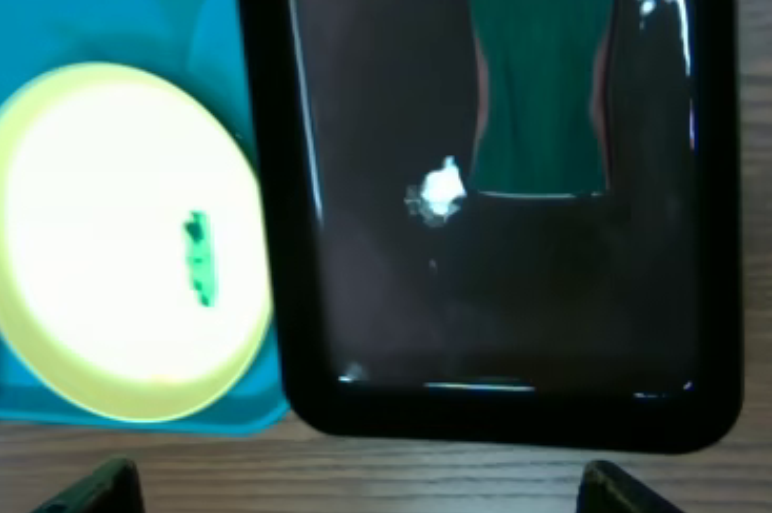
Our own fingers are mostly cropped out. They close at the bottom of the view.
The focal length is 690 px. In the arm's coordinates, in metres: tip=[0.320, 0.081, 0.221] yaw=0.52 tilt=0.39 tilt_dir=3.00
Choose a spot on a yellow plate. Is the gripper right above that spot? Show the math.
Yellow plate: pixel (112, 198)
Spot straight below the gripper: (513, 234)
Offset right in the image ≈ -0.209 m
Offset up in the image ≈ 0.007 m
Image right, in the arm's axes = (cos(yaw), sin(yaw)) = (cos(0.52), sin(0.52)) = (0.868, 0.497)
Image up, in the arm's axes = (-sin(yaw), cos(yaw)) = (-0.497, 0.868)
Move = offset right × image right + offset up × image up = -0.209 × (0.868, 0.497) + 0.007 × (-0.497, 0.868) = (-0.185, -0.098) m
Goal = tip + move = (0.320, 0.081) + (-0.185, -0.098) = (0.135, -0.017) m
Distance to move = √((-0.185)² + (-0.098)²) = 0.209 m
Lined up (within 0.02 m)? 0.209 ≥ 0.02, so no
